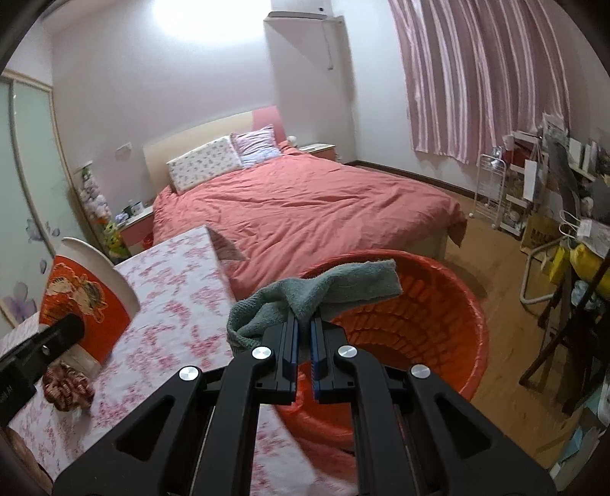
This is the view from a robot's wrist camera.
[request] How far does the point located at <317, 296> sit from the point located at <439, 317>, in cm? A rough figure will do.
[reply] 29 centimetres
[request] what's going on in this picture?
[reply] a black gripper is holding up a cloth by a basket in a bedroom, with a bed behind it and a cluttered area off to the right.
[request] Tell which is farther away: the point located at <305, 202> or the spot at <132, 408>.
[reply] The point located at <305, 202>
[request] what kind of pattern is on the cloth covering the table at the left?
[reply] it has a pinkish floral print on a white background.
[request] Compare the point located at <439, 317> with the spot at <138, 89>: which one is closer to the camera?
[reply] The point located at <439, 317>
